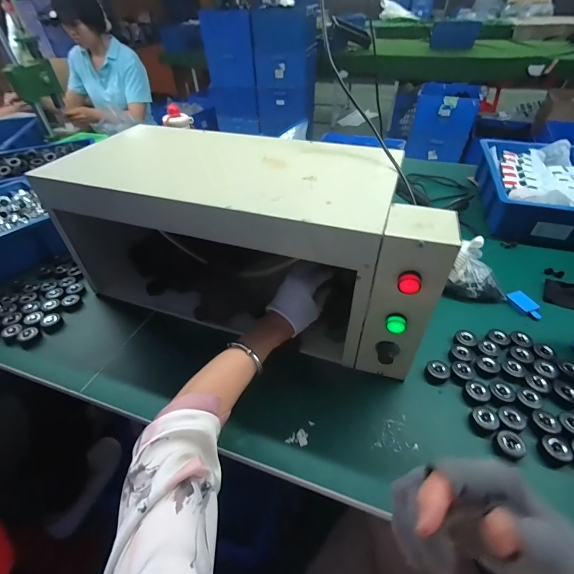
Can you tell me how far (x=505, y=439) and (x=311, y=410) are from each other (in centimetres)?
28.3

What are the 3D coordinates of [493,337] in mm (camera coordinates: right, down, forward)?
(381, 93, 590)

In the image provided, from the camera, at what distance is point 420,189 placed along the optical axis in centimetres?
99.8

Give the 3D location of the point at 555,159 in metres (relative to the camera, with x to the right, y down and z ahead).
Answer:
(0.862, -0.411, 1.029)

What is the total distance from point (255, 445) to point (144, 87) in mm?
1744

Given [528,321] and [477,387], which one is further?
[528,321]

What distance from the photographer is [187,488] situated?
307 mm

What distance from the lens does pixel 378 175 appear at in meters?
0.496

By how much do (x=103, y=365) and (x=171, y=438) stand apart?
0.308m

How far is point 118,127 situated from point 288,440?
1585mm

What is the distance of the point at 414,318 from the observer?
17.60 inches

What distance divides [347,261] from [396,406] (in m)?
0.248

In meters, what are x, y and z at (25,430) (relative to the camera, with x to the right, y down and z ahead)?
(-0.604, 0.330, 0.739)

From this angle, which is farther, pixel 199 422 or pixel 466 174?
pixel 466 174

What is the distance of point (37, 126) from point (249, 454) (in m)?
1.659

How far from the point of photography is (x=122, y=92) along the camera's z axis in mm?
1557

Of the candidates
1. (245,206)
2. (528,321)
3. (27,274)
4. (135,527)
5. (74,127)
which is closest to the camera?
(135,527)

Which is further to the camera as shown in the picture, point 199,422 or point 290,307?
point 290,307

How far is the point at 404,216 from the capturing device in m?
0.407

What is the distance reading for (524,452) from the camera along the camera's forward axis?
0.446 m

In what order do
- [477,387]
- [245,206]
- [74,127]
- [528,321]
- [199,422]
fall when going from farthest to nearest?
[74,127] → [528,321] → [477,387] → [245,206] → [199,422]

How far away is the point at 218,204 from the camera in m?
0.443

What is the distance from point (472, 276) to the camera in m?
0.668
